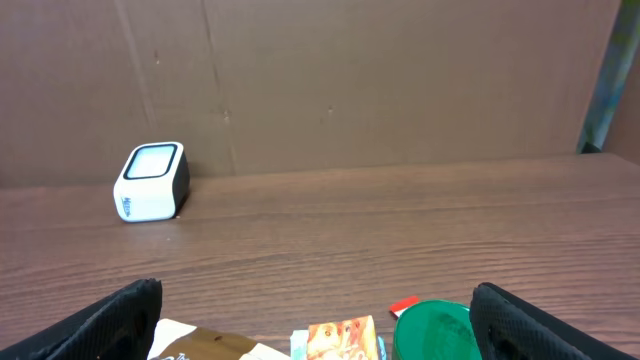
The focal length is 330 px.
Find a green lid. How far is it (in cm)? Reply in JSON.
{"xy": [435, 328], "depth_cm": 19.8}
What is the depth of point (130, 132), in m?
0.616
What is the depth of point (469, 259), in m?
0.372
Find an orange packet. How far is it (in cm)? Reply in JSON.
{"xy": [340, 341], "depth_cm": 23.0}
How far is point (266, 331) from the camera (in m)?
0.302
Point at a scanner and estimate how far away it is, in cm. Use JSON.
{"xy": [153, 180], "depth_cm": 48.5}
